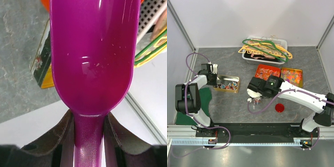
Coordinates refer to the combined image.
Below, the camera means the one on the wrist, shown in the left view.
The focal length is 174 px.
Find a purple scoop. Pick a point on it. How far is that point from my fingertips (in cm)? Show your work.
Where the fingertips would meet: pixel (89, 112), depth: about 14.9 cm
Purple scoop: pixel (92, 47), depth: about 12.4 cm
Forward = object depth - fingertip depth = 12.4 - 14.9 = -2.5 cm
Right of the fingertips: about 0.3 cm
Down from the fingertips: about -4.9 cm
Straight-line distance = sqrt(forward^2 + right^2 + down^2) = sqrt((-2.5)^2 + 0.3^2 + (-4.9)^2) = 5.5 cm
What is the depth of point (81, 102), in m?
0.124
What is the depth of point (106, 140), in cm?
10.5
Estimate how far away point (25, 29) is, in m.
0.326
